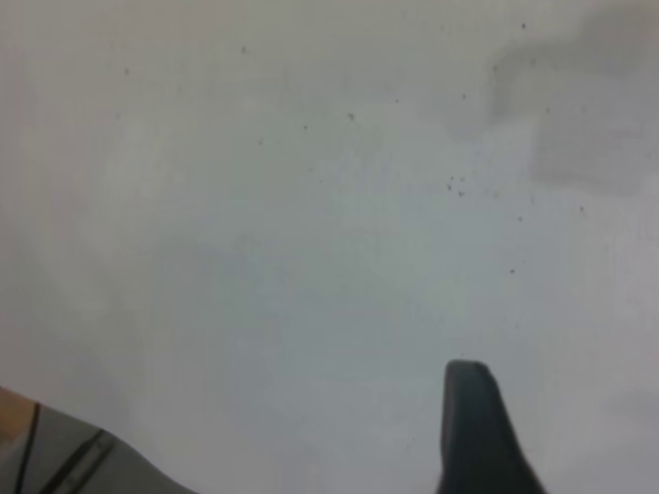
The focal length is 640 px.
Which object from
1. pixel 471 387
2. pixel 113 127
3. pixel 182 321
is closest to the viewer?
pixel 471 387

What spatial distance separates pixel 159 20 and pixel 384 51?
80 mm

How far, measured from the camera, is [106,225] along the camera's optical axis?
0.283m

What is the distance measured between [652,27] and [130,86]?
17.5 cm

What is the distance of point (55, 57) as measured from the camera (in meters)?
0.245

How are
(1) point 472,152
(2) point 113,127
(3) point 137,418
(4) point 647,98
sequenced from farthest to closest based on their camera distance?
(3) point 137,418, (2) point 113,127, (1) point 472,152, (4) point 647,98

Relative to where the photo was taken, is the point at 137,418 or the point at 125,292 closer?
the point at 125,292

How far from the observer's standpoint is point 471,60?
0.195m

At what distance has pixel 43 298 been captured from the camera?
324mm

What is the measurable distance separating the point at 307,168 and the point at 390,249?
1.70 inches

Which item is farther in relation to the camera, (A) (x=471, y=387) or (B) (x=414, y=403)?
(B) (x=414, y=403)

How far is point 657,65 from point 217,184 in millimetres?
155

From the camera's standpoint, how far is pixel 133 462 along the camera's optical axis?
37.8 centimetres

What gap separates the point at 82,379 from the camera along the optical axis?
1.148 ft

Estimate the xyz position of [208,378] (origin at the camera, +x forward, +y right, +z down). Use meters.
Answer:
(0.314, -0.059, 0.065)

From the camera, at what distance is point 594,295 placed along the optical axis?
222 mm

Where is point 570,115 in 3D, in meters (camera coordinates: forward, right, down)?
(0.194, 0.072, -0.039)

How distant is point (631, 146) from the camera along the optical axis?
19.3cm

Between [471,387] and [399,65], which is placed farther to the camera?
[399,65]

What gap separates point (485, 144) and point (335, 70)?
0.055 m

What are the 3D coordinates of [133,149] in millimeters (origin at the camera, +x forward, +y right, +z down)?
(256, -78, -39)

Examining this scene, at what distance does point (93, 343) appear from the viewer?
0.330m

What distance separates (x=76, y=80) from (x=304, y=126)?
0.308 feet
